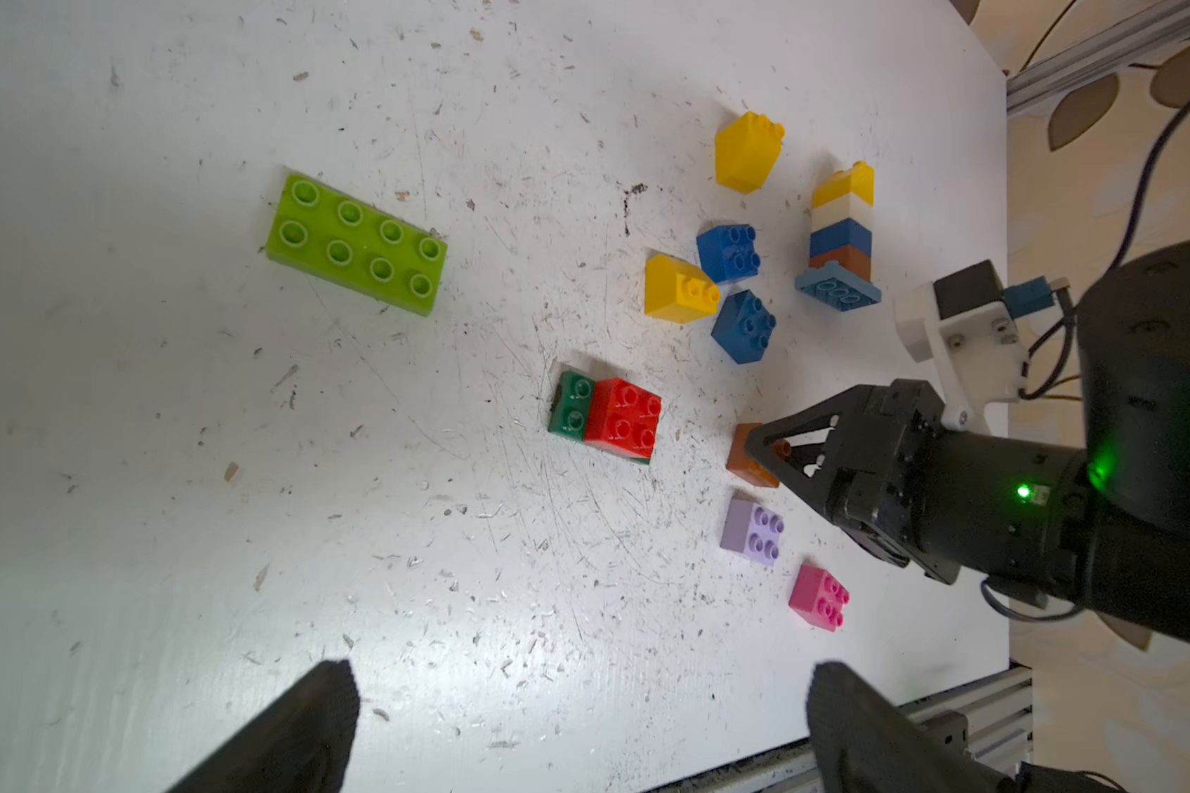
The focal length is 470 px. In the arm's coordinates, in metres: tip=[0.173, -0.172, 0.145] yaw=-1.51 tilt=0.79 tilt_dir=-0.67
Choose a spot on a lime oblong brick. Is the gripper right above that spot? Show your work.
Lime oblong brick: pixel (334, 238)
Going straight down, the gripper lands at: (413, 569)
Gap right in the picture: about -0.036 m
Gap up in the picture: about 0.126 m
Picture right, in the arm's axes = (cos(yaw), sin(yaw)) = (cos(-1.51), sin(-1.51)) = (0.061, -0.998)
Picture up, in the arm's axes = (-sin(yaw), cos(yaw)) = (0.998, 0.061)
Move = gap right * picture right + gap up * picture up = -0.036 * (0.061, -0.998) + 0.126 * (0.998, 0.061) = (0.124, 0.044) m
Goal = tip + move = (0.173, -0.172) + (0.124, 0.044) = (0.297, -0.128) m
Distance to move = sqrt(0.124^2 + 0.044^2) = 0.132 m
Lined up (within 0.02 m)? 0.132 >= 0.02, so no
